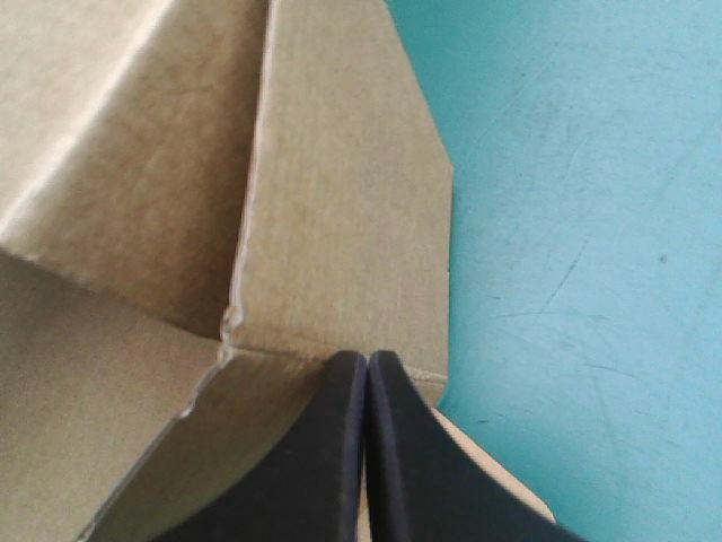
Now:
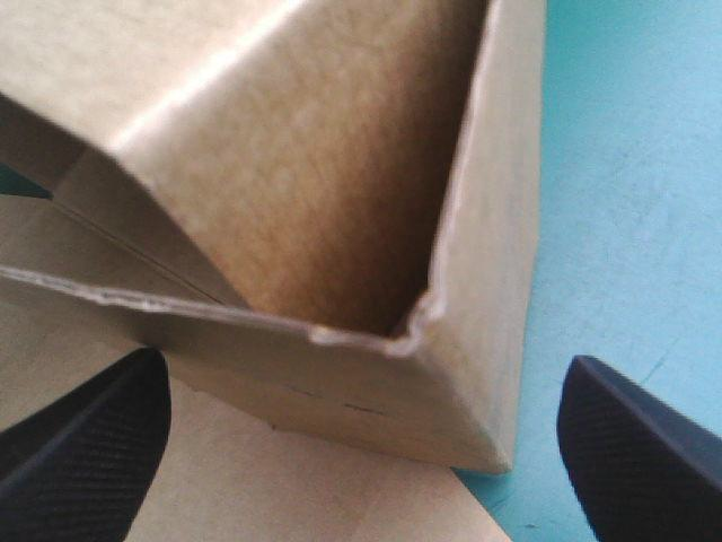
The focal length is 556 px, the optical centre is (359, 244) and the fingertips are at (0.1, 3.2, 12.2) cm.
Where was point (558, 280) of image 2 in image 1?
[479, 206]
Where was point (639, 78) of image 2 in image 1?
out of view
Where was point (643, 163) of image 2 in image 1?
[540, 79]
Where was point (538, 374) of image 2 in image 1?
[471, 293]
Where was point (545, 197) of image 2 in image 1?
[456, 129]
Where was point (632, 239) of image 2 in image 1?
[538, 157]
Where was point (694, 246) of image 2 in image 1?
[592, 153]
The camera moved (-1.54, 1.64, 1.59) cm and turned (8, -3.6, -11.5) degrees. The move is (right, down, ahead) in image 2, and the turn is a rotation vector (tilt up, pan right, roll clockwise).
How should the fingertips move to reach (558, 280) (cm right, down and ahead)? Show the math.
Same point in image 1: (479, 206)
Lens distortion: small
Corrected for the turn = (479, 206) rotated by (-8, 3.6, 11.5) degrees = (514, 312)
Parallax in x = 514 − 558 = -44 px
Pixels from centre = 514 − 359 = 155 px
Depth = (focal length × move right − pixels from centre × move ahead) ÷ parallax = (556 × (-1.54) − 155 × 1.59) ÷ (-44) = (-856.24 − 246.45) ÷ (-44) = -1102.69 ÷ (-44) = 25.1 cm
Right of the camera = (x − centre x) × depth ÷ focal length = (558 − 359) × 25.1 ÷ 556 = 9.0 cm
Down from the camera = (y − centre y) × depth ÷ focal length = (280 − 244) × 25.1 ÷ 556 = 1.6 cm
Offset = (right, down, depth) − fingertips = (9.0, 1.6, 25.1) − (0.1, 3.2, 12.2) = (8.9, -1.6, 12.9) cm
Is that point where the fingertips would close? no
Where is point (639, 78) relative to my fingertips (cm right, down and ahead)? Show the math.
Same point in image 1: out of view, so can't triangulate
Estimated depth ≈ 29.1 cm
Right of the camera ≈ 14.5 cm
Down from the camera ≈ -8.6 cm
Offset = (right, down, depth) − fingertips = (14.5, -8.6, 29.1) − (0.1, 3.2, 12.2) = (14.4, -11.8, 16.9) cm
Is that point where the fingertips would close? no
